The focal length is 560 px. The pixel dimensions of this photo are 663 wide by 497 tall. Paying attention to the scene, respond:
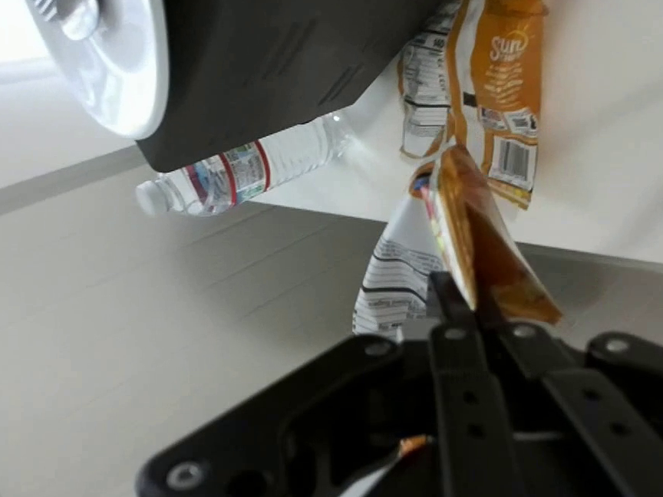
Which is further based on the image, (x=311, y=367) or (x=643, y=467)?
(x=311, y=367)

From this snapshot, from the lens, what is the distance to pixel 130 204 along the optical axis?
2.956ft

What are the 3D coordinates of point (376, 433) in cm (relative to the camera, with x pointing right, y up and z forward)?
(1.0, -4.1, 12.3)

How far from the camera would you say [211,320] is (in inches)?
41.36

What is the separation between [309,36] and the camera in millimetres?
306

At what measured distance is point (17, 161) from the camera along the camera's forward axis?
0.722m

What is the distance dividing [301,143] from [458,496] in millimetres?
446

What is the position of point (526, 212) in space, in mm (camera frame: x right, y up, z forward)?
(148, 27, 421)

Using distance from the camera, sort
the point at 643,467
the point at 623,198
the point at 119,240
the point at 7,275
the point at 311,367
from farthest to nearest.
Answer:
the point at 119,240 > the point at 7,275 > the point at 623,198 > the point at 311,367 > the point at 643,467

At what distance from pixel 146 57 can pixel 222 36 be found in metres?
0.041

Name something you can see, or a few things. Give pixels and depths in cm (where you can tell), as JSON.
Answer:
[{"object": "water bottle", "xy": [237, 172]}, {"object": "packet", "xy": [501, 261], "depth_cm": 15.3}]

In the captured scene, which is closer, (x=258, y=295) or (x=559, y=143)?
(x=559, y=143)

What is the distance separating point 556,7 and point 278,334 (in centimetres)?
91.8

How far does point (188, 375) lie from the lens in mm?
1029

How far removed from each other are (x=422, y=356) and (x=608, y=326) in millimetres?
955

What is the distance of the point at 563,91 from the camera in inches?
13.99

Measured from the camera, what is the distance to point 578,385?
0.324ft

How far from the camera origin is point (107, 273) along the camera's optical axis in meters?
0.898
